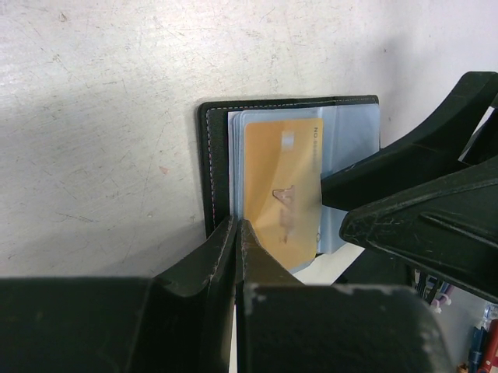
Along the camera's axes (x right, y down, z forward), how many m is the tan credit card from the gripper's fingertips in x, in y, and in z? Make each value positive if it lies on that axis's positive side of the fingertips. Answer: [0.023, -0.031, 0.009]
